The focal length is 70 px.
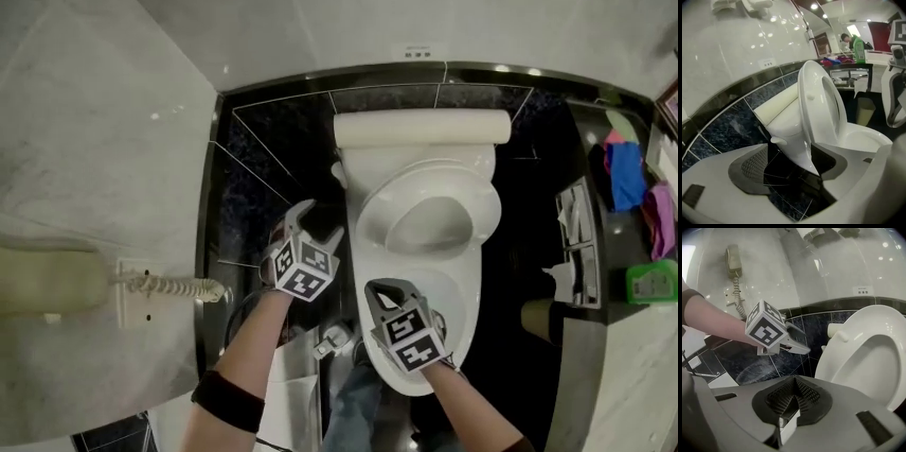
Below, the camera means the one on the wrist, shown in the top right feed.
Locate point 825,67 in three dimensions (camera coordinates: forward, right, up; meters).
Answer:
(0.483, 0.276, 0.389)

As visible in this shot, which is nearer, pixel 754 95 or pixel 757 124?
pixel 754 95

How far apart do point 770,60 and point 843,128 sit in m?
0.54

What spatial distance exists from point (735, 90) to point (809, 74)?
265 mm

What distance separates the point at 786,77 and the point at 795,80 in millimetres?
93

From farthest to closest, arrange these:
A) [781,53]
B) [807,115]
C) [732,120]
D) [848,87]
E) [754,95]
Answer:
[848,87] → [781,53] → [754,95] → [732,120] → [807,115]

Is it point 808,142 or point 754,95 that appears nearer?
point 808,142

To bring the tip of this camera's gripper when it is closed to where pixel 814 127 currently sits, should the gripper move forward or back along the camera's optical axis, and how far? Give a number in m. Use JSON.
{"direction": "forward", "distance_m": 0.038}

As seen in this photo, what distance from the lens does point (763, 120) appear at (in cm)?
22.7

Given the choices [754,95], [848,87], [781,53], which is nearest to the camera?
[754,95]

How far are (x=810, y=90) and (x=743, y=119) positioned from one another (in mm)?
271

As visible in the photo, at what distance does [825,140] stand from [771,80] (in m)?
0.34

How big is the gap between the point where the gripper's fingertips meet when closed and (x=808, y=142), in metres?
0.06

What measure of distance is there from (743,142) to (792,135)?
0.23 meters

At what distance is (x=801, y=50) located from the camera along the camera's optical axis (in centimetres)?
45.1

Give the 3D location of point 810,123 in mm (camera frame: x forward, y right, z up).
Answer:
(145, 38, -25)

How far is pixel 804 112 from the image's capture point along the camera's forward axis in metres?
0.15

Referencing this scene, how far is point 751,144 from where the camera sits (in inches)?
10.39

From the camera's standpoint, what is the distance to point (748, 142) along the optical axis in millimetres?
250

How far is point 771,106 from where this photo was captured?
259mm

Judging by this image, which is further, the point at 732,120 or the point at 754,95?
the point at 754,95

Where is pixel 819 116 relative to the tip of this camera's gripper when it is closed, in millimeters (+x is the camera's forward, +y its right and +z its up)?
(47, 61, 40)

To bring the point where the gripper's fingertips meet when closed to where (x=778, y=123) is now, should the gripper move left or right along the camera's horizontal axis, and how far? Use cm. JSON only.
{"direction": "left", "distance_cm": 6.1}

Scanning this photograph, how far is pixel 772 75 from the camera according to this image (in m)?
0.30

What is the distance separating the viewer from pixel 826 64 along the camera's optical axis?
469mm

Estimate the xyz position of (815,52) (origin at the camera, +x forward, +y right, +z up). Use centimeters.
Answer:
(64.4, 27.5, 74.1)

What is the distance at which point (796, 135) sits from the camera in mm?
199
